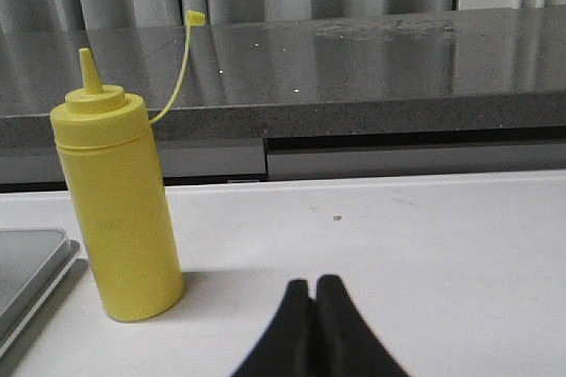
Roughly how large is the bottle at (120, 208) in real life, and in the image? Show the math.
Real span ≈ 20.0 cm
Endpoints: (81, 48), (148, 317)
Apparent span = √((148 - 81)² + (317 - 48)²) = 277 px
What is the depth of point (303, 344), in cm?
8.4
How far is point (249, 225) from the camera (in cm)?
52.1
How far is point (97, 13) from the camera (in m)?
1.147
